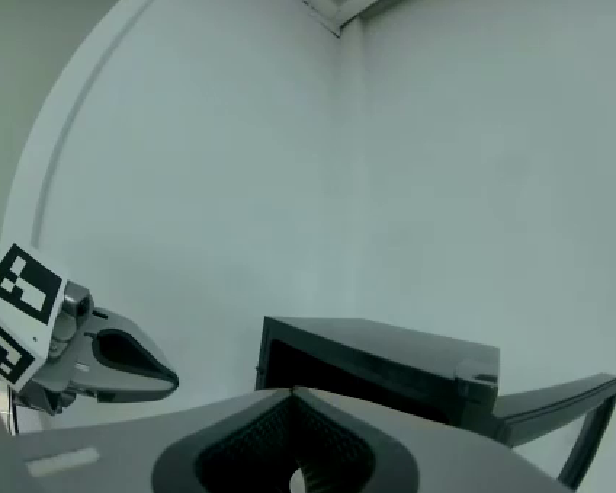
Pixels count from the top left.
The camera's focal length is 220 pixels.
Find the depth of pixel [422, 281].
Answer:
roughly 23.6 inches
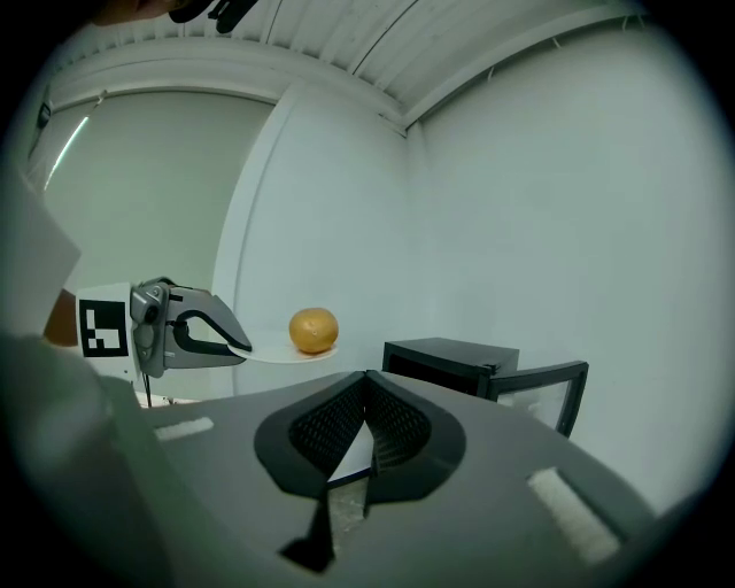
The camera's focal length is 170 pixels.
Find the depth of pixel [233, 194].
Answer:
roughly 22.3 inches
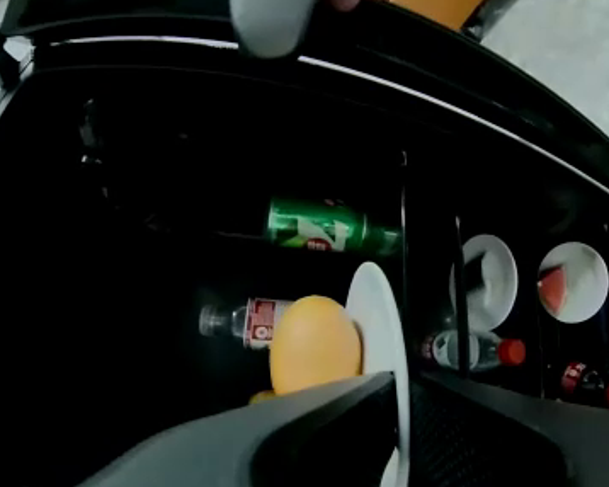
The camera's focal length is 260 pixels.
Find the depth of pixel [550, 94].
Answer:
roughly 5.5 inches
